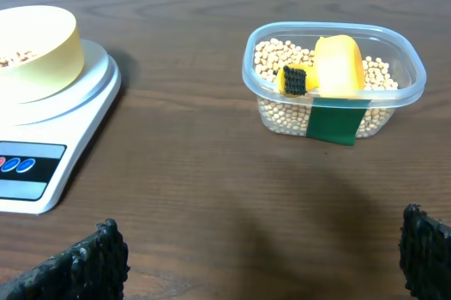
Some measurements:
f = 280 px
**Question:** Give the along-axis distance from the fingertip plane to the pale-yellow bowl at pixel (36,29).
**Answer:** 25.5cm

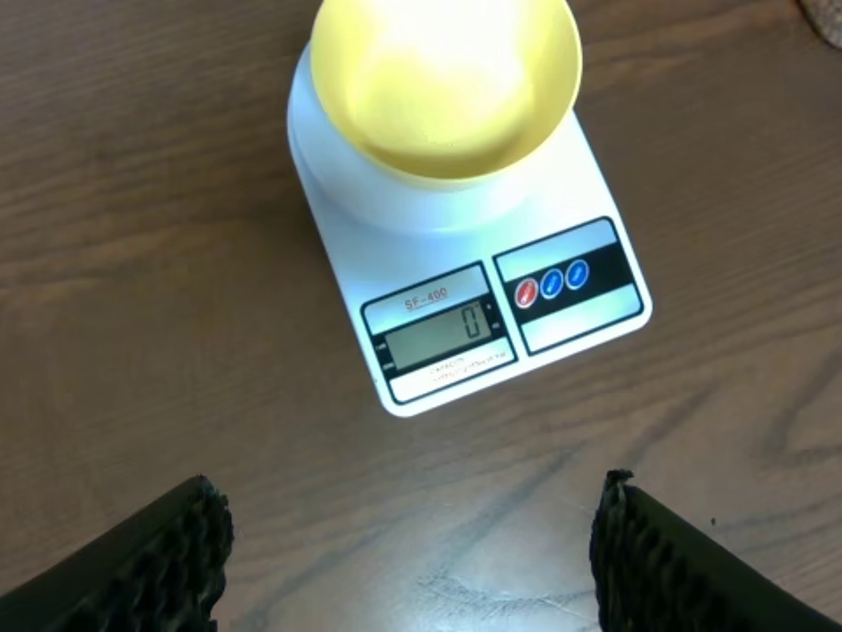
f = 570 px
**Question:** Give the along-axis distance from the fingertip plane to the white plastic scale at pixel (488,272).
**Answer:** 20.5cm

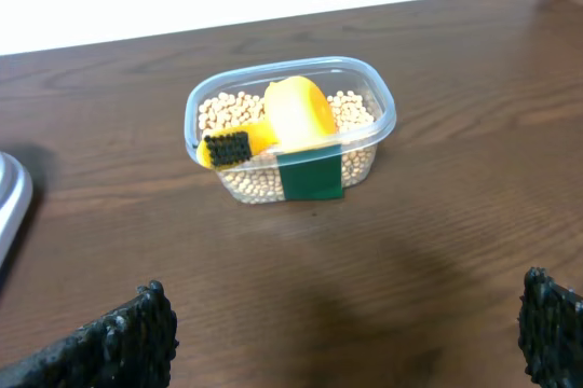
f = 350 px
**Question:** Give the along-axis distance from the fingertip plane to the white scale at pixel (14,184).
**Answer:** 19.2cm

